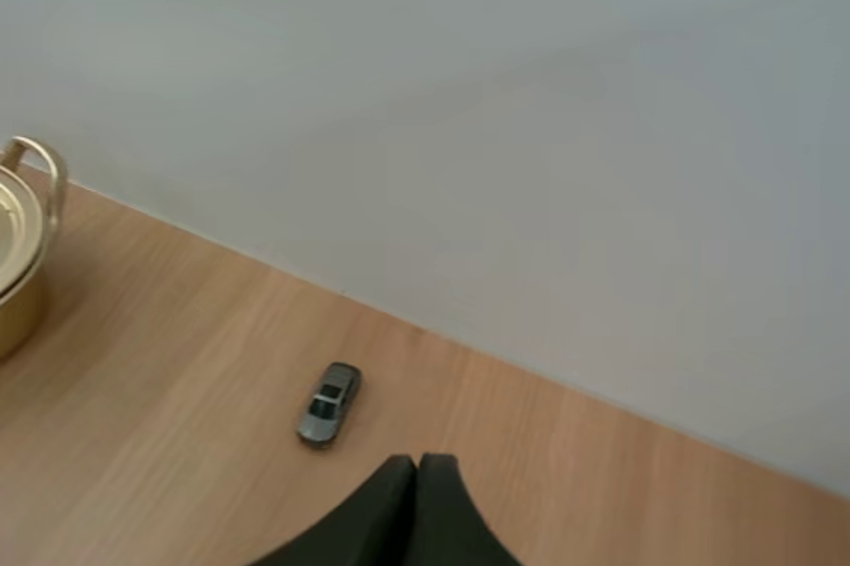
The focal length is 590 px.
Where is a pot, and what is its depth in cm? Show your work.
Location: (27, 213)
Edge pixels: (33, 141), (33, 331)
Size in the image = 331 − 141 = 190 px
Physical size ≈ 13.0 cm
Distance = focal length × physical size / size in the image = 590 × 13.0 / 190 = 40.4 cm
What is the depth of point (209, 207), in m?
0.468
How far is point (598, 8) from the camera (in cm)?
27.5
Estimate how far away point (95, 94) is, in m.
0.414
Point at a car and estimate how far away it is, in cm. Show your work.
Location: (323, 418)
Edge pixels: (310, 446), (350, 366)
Size in the image = √((350 − 310)² + (446 − 366)²) = 89 px
Physical size ≈ 6.3 cm
Distance = focal length × physical size / size in the image = 590 × 6.3 / 89 = 41.8 cm
